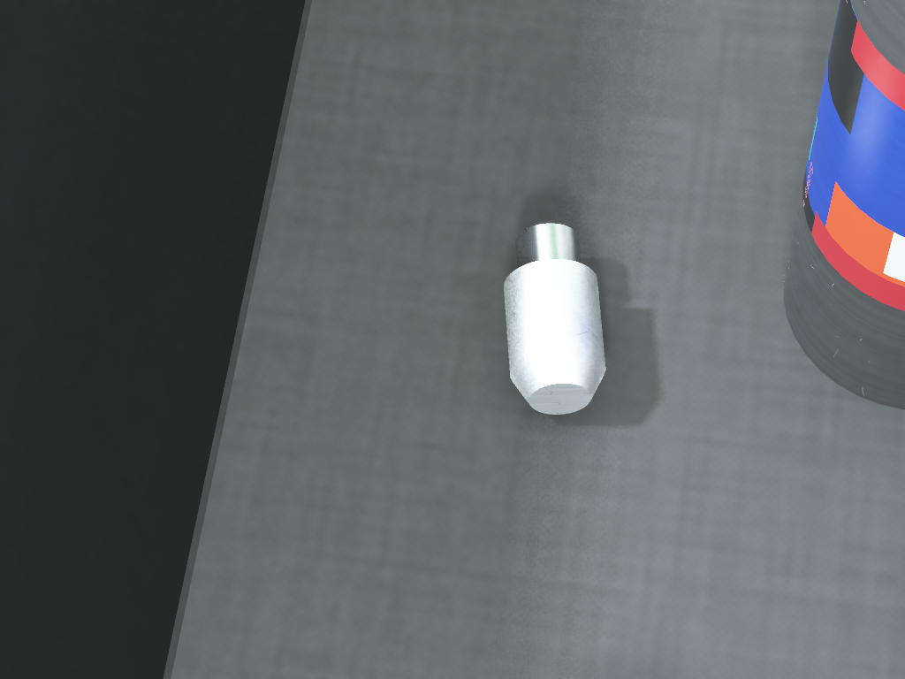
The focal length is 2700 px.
The camera's distance to the plug at pixel <553, 321> comes out to 594 millimetres.
The estimated depth of the spot at pixel <491, 292> from the camera is 623 millimetres.
The spot at pixel <891, 355> appears at a camera distance of 590 millimetres.
Along the camera's viewing axis, the spot at pixel <557, 379> is 590 millimetres out.
From the camera's viewpoint, the farther of the spot at pixel <165, 649> and the spot at pixel <415, 65> is the spot at pixel <165, 649>.
